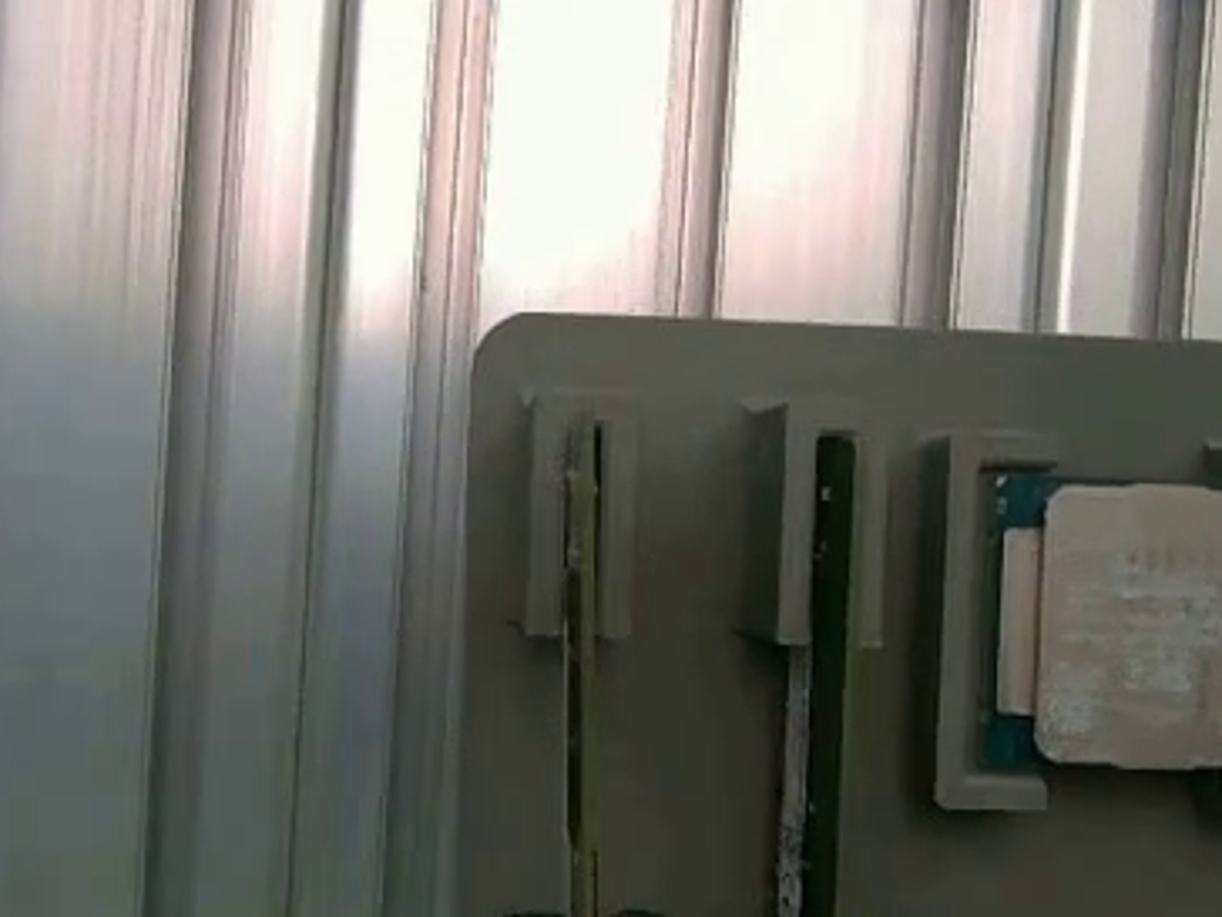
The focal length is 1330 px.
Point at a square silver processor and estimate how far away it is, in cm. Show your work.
Pixel: (1173, 613)
Opposite edges: (1149, 768), (1161, 486)
Size in pixels = √((1161 − 1149)² + (768 − 486)²) = 282 px
Actual size ≈ 4.3 cm
Depth = focal length × actual size / size in pixels = 1330 × 4.3 / 282 = 20.3 cm
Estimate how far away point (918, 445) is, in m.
0.21
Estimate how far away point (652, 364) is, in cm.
21.1
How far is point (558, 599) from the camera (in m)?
0.20
